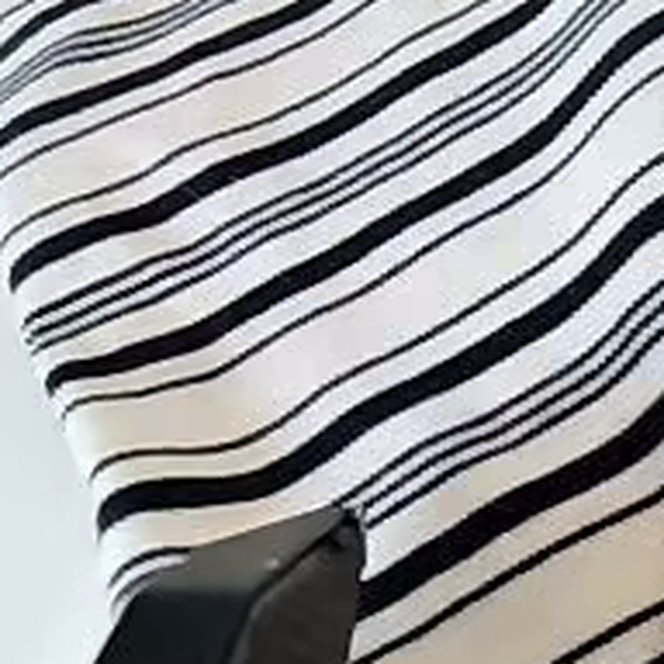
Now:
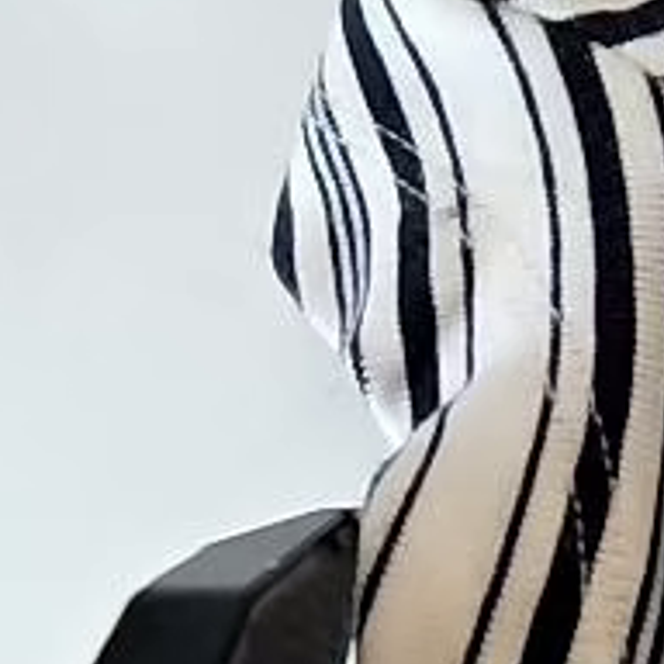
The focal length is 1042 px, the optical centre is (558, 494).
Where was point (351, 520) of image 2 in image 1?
on the gripper
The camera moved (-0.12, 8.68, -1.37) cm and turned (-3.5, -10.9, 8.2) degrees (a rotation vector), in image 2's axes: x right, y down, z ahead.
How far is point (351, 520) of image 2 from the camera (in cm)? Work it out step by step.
In image 1: it moves with the camera, so can't triangulate
Depth ≈ 8.9 cm
